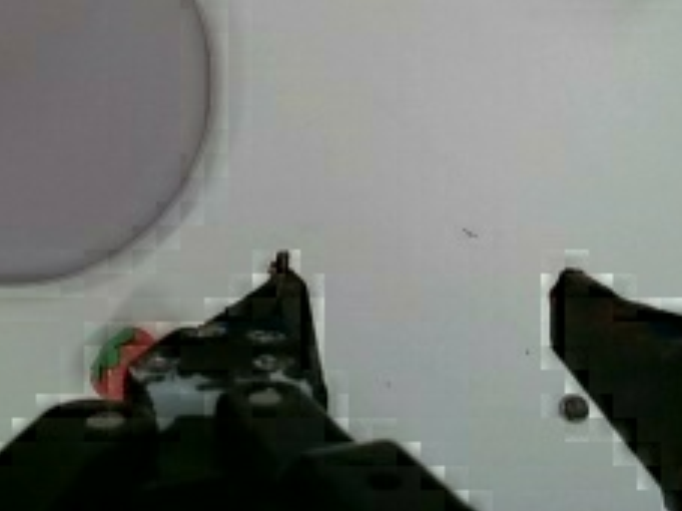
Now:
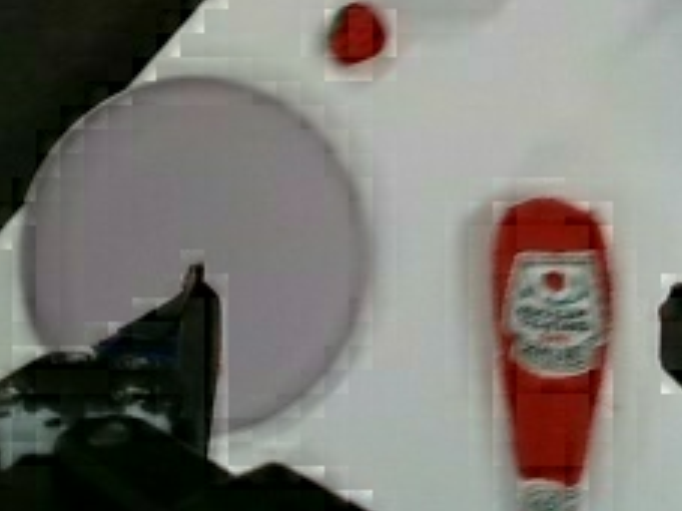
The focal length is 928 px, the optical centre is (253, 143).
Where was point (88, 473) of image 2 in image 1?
on the gripper
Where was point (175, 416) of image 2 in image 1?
on the gripper
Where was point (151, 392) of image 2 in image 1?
on the gripper
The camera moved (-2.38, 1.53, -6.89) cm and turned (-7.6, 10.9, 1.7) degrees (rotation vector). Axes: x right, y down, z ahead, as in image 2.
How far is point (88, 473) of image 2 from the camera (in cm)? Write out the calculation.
Same point in image 1: it moves with the camera, so can't triangulate
Estimated depth ≈ 9.7 cm
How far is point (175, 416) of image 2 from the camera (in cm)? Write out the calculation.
Same point in image 1: it moves with the camera, so can't triangulate
Estimated depth ≈ 11.3 cm
